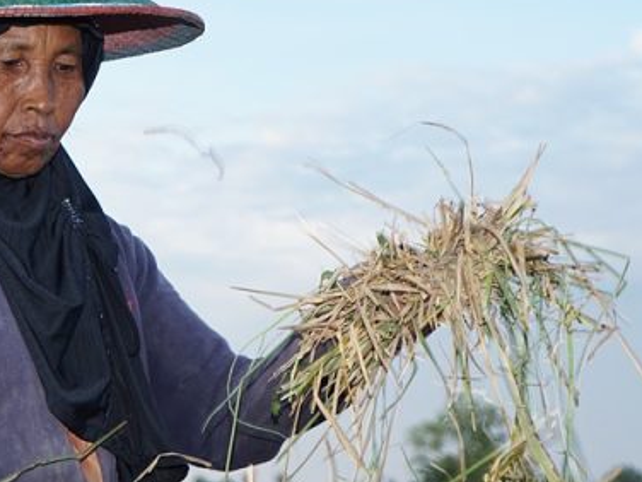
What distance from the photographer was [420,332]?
316 cm

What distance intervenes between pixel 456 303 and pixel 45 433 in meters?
0.93

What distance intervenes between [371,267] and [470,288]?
229 mm

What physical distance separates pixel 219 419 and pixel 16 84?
2.95ft

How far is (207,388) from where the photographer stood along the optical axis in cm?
400

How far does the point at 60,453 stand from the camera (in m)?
3.52

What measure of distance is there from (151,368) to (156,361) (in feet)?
0.07

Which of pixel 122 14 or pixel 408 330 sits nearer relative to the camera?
pixel 408 330

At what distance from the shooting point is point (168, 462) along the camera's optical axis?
3719 millimetres

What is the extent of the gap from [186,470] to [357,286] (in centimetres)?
72

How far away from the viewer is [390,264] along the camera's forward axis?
321 centimetres

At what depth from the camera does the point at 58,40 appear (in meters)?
3.59

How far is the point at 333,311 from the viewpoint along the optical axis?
327 centimetres

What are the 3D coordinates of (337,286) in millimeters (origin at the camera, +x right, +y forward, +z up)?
(29, 3290, -82)

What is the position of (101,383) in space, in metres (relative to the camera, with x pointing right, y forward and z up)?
(-0.44, 3.56, -0.28)

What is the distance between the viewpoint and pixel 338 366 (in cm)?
327

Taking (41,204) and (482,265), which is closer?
(482,265)

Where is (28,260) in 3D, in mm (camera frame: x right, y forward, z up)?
(-592, 3606, -41)

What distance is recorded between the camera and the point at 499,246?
312 cm

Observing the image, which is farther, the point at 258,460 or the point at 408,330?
the point at 258,460

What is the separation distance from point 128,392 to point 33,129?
1.88 ft
